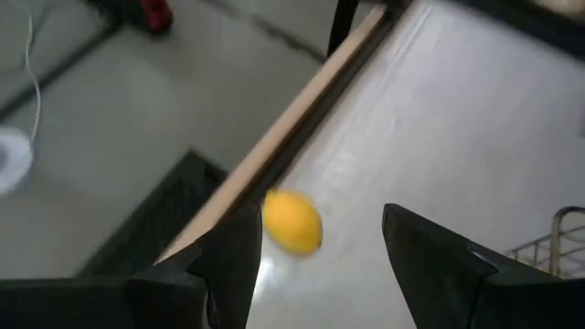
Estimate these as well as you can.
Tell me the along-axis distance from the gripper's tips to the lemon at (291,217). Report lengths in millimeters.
148 mm forward.

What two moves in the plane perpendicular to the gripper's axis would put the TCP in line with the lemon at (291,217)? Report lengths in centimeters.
You'd move 1.5 cm left and 8.4 cm down.

